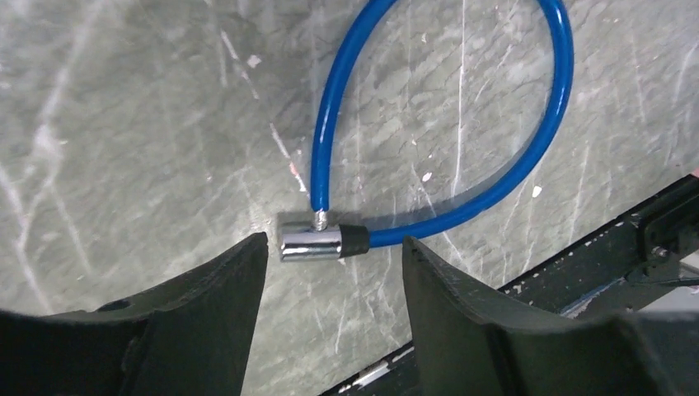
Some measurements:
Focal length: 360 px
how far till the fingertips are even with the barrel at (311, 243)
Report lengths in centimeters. Only counting the approach direction, the barrel at (311, 243) is forward of the fingertip plane by 4.3 cm.
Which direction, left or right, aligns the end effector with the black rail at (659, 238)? Aligning the TCP with the black rail at (659, 238) requires a shift to the right.
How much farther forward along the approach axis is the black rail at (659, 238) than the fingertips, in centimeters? Projected onto the approach axis, the distance from the fingertips to the black rail at (659, 238) comes to 11.3 cm.
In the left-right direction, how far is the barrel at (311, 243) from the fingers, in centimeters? The off-center distance of the barrel at (311, 243) from the gripper centerline is 1.8 cm to the left.
